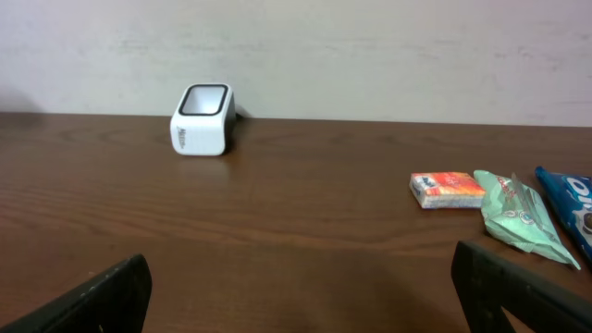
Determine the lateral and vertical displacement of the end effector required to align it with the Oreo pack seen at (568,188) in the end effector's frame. To line the gripper up with the Oreo pack seen at (568,188) in its own frame, it should move 0.318 m right and 0.096 m down.
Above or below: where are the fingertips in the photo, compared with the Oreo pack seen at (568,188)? In the photo, the fingertips are below the Oreo pack seen at (568,188).
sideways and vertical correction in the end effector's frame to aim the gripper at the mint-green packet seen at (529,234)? The sideways and vertical offset from the gripper's axis to the mint-green packet seen at (529,234) is 0.237 m right and 0.117 m down.
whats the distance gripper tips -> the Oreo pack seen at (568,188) Around 0.406 m to the Oreo pack seen at (568,188).
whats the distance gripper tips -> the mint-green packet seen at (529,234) Around 0.316 m to the mint-green packet seen at (529,234).
